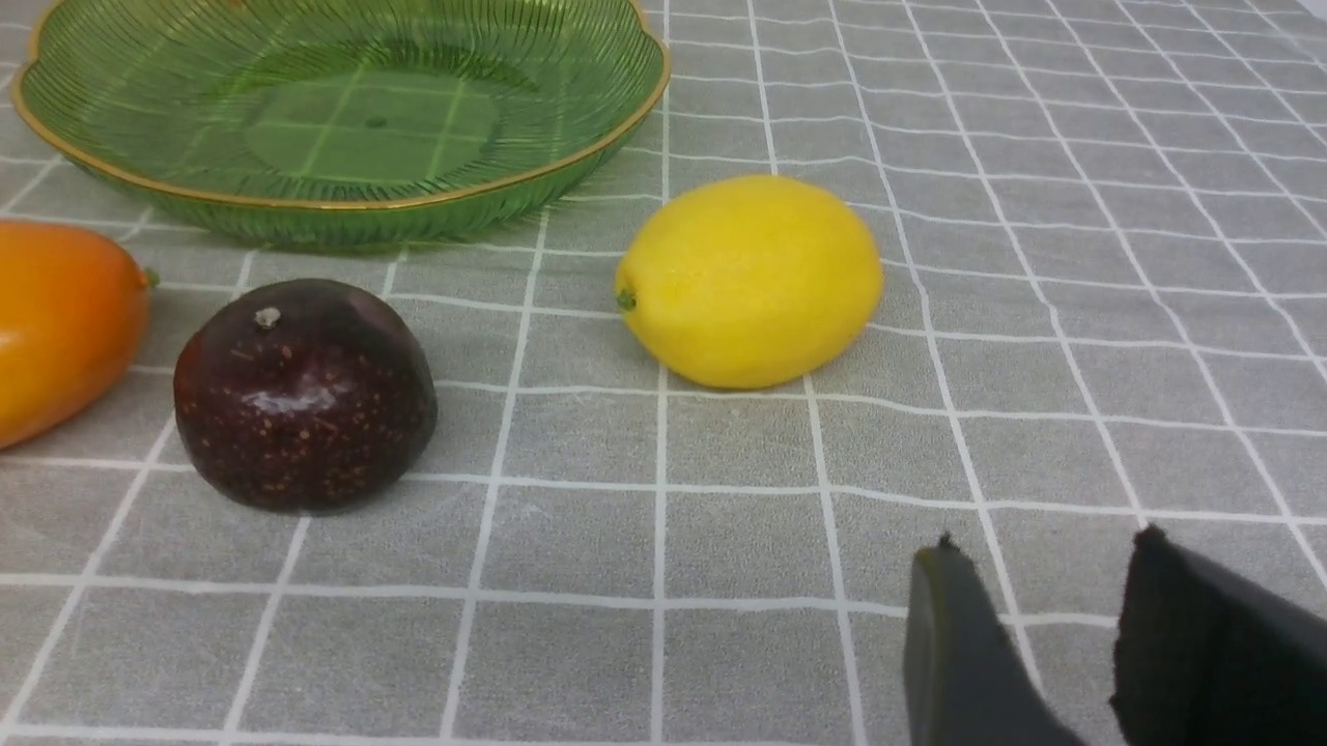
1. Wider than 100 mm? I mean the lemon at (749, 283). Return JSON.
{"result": false}
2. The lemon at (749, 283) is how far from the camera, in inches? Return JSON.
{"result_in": 11}
